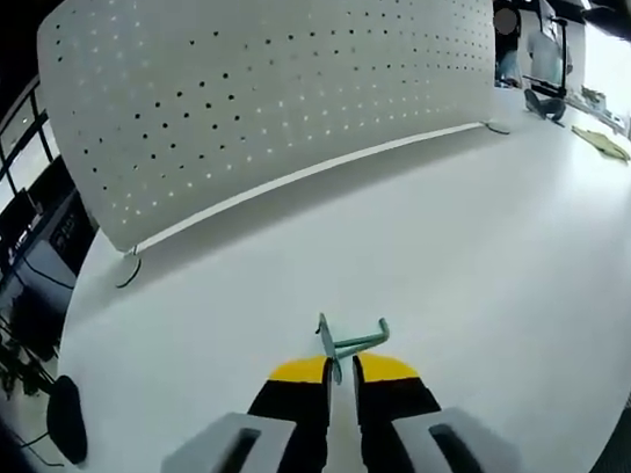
**Which is nearest the camera out of the spot at pixel (418, 332) and the spot at pixel (515, 130)?**
the spot at pixel (418, 332)

**Which is nearer to the camera, would you say: the spot at pixel (521, 291) or the spot at pixel (181, 219)?**
the spot at pixel (521, 291)

**At what distance from the camera does the spot at pixel (305, 288) appear?**
183 mm

**From where this photo was taken, how far away is the spot at pixel (444, 91)?**
312 mm

